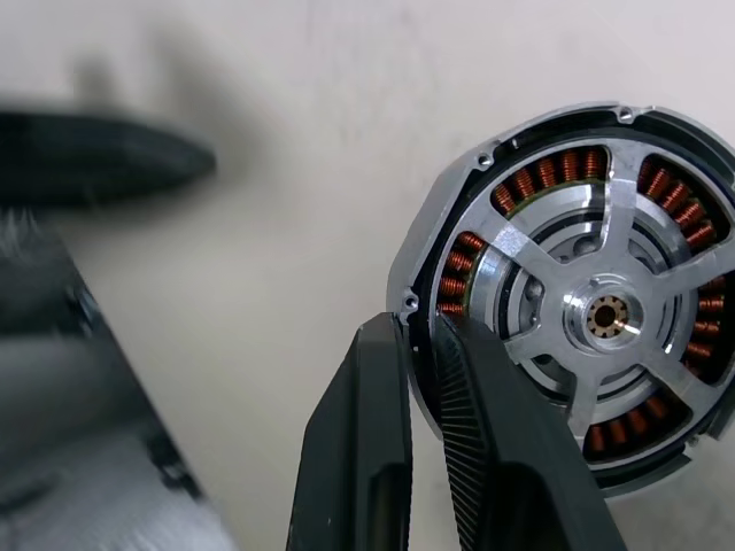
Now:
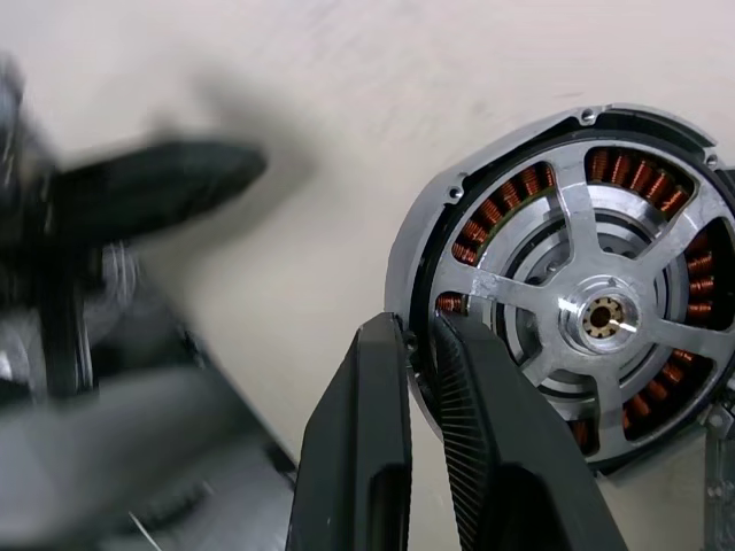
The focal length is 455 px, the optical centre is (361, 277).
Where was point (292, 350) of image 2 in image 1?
[205, 354]
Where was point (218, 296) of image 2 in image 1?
[127, 277]
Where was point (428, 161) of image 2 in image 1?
[389, 177]
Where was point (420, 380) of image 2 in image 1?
on the gripper
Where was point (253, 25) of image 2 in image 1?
out of view
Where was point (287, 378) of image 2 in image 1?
[194, 384]
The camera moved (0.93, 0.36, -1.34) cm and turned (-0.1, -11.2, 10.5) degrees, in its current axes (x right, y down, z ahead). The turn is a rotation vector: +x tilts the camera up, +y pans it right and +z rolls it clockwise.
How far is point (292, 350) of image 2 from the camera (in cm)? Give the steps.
Match in image 1: (205, 354)
Lens distortion: small
Corrected for the turn = (205, 354) rotated by (0.1, 11.2, -10.5) degrees = (314, 368)
Shift in x = 314 - 292 = 22 px
Pixels from centre = 314 - 361 = -47 px
Depth = (focal length * move right - pixels from centre * move ahead) / shift = (455 * 0.93 - (-47) * (-1.34)) / 22 = (423.15 - 62.98) / 22 = 360.17 / 22 = 16.4 cm
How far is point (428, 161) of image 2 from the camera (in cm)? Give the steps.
Match in image 1: (389, 177)
Lens distortion: small
Corrected for the turn = (389, 177) rotated by (0.1, 11.2, -10.5) degrees = (460, 162)
Shift in x = 460 - 428 = 32 px
Pixels from centre = 460 - 361 = 99 px
Depth = (focal length * move right - pixels from centre * move ahead) / shift = (455 * 0.93 - 99 * (-1.34)) / 32 = (423.15 - (-132.66)) / 32 = 555.81 / 32 = 17.4 cm
